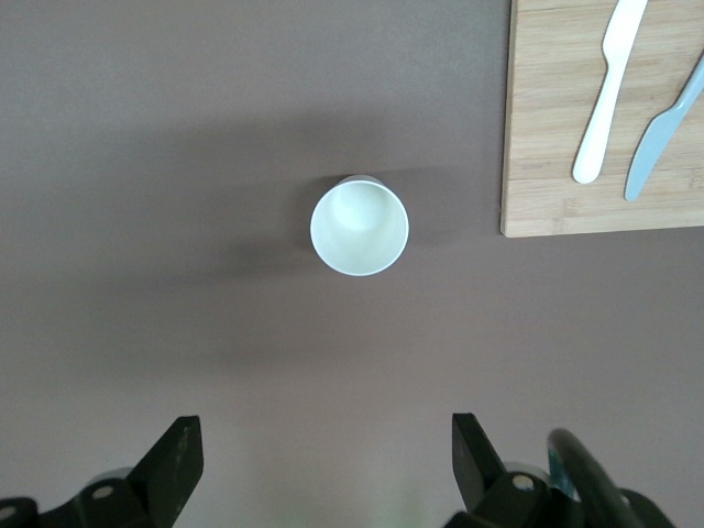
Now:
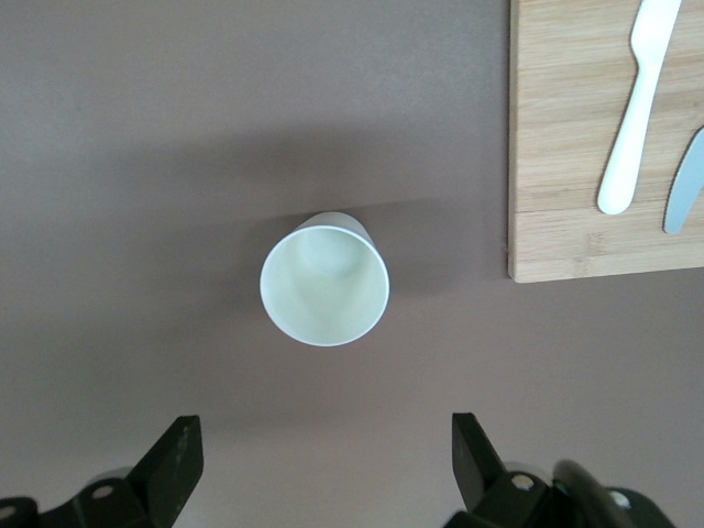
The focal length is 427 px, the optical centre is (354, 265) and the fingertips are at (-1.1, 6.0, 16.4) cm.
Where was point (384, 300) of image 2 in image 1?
[403, 243]
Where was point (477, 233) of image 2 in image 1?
[477, 196]
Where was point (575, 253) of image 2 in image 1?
[554, 214]
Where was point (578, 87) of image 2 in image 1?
[560, 80]
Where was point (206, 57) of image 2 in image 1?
[266, 46]
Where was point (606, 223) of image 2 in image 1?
[579, 191]
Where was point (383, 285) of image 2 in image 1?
[404, 230]
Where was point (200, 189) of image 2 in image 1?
[255, 153]
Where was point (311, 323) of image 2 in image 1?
[345, 259]
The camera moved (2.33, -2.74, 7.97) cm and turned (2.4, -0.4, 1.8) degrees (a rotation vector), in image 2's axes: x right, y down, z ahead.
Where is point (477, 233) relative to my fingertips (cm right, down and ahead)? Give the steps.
Match in image 1: (477, 196)
Lens distortion: small
With the camera's turn undone = (477, 196) rotated by (-2.4, 0.4, -1.8) degrees = (478, 210)
Disparity in y = 210 − 233 = -23 px
Pixels from centre = 210 − 265 = -55 px
Depth = (focal length × move down − pixels from centre × move ahead) ÷ disparity = (427 × (-2.74) − (-55) × 7.97) ÷ (-23) = (-1169.98 − (-438.35)) ÷ (-23) = -731.63 ÷ (-23) = 31.8 cm
Right of the camera = (x − centre x) × depth ÷ focal length = (477 − 354) × 31.8 ÷ 427 = 9.2 cm
Down from the camera = (y − centre y) × depth ÷ focal length = (233 − 265) × 31.8 ÷ 427 = -2.4 cm
Offset = (right, down, depth) − fingertips = (9.2, -2.4, 31.8) − (-1.1, 6.0, 16.4) = (10.3, -8.4, 15.4) cm
Between the fingers? no
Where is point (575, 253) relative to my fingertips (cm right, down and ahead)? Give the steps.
Match in image 1: (554, 214)
Lens distortion: small
With the camera's turn undone = (554, 214) rotated by (-2.4, 0.4, -1.8) degrees = (555, 226)
Disparity in y = 226 − 253 = -27 px
Pixels from centre = 226 − 265 = -39 px
Depth = (focal length × move down − pixels from centre × move ahead) ÷ disparity = (427 × (-2.74) − (-39) × 7.97) ÷ (-27) = (-1169.98 − (-310.83)) ÷ (-27) = -859.15 ÷ (-27) = 31.8 cm
Right of the camera = (x − centre x) × depth ÷ focal length = (575 − 354) × 31.8 ÷ 427 = 16.5 cm
Down from the camera = (y − centre y) × depth ÷ focal length = (253 − 265) × 31.8 ÷ 427 = -0.9 cm
Offset = (right, down, depth) − fingertips = (16.5, -0.9, 31.8) − (-1.1, 6.0, 16.4) = (17.6, -6.9, 15.4) cm
Between the fingers? no
